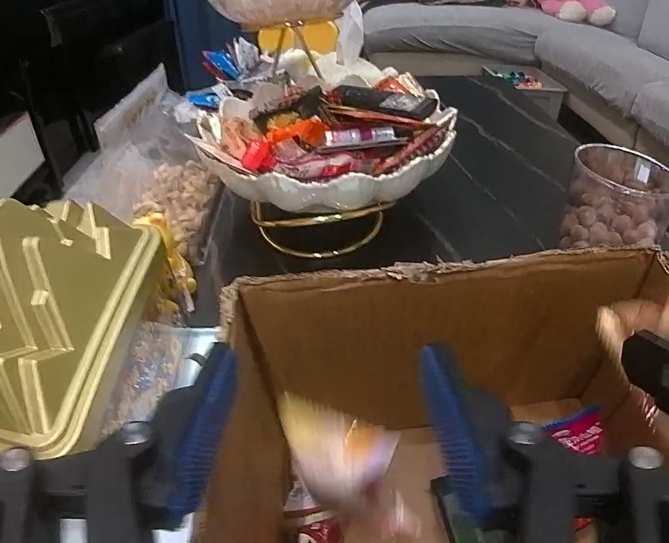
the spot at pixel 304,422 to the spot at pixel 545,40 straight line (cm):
178
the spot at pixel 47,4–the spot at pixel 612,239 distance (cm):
221
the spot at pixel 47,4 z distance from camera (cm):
135
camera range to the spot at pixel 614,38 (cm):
141
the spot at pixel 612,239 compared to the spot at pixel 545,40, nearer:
spot at pixel 612,239
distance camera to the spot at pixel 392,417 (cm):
27
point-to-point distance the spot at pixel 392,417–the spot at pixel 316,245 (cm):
23
